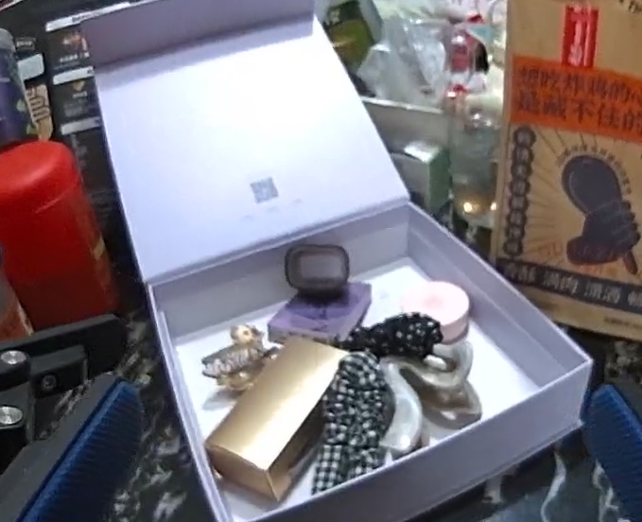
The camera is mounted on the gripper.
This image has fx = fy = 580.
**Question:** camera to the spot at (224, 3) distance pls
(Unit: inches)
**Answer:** 19.4 in.

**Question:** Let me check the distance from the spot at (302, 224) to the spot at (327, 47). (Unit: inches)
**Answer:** 7.4 in.

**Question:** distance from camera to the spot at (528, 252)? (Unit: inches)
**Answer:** 15.5 in.

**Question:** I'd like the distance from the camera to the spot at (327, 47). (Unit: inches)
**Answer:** 20.7 in.

